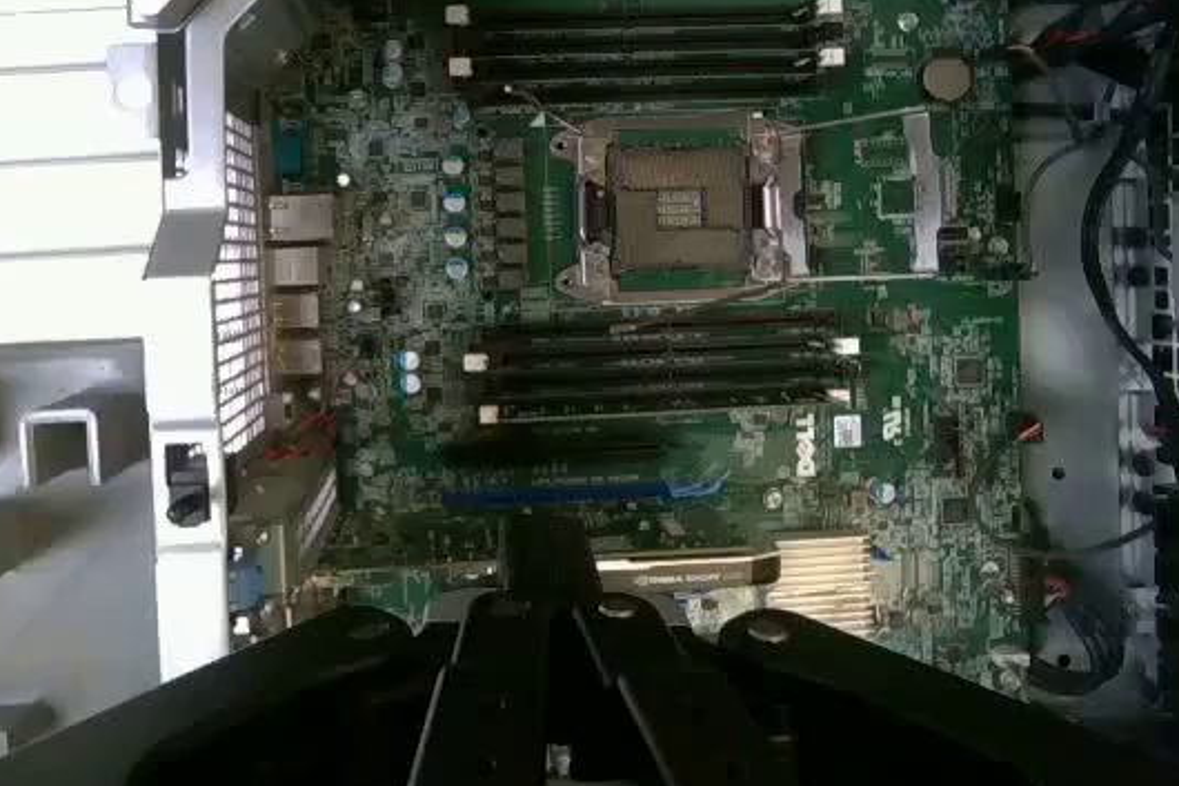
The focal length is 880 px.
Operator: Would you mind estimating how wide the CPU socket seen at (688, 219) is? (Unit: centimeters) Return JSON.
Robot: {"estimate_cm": 8.7}
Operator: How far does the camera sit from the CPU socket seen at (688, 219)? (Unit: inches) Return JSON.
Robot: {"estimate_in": 14.1}
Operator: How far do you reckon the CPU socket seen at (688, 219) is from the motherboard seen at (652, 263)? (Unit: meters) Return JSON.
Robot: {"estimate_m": 0.023}
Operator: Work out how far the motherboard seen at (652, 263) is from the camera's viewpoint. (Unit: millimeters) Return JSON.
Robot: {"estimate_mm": 358}
